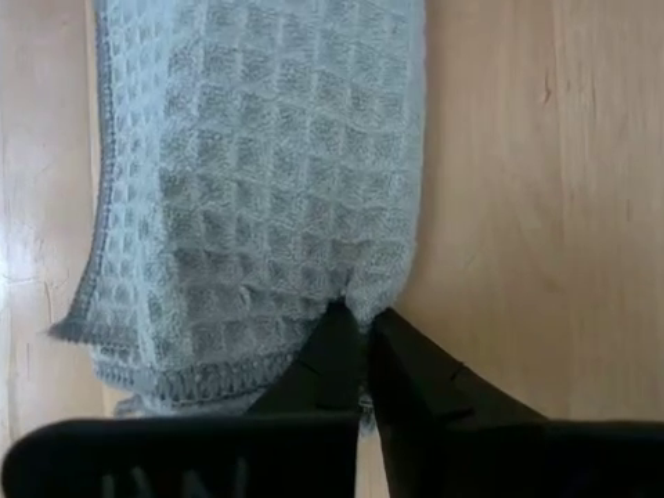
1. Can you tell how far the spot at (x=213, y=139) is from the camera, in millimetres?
I'd say 93 millimetres.
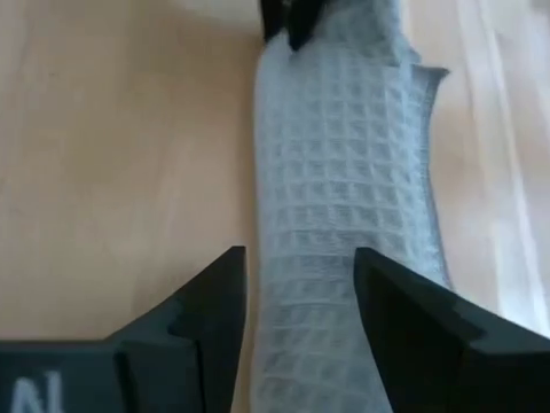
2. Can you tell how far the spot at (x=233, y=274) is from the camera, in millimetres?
I'd say 95 millimetres.
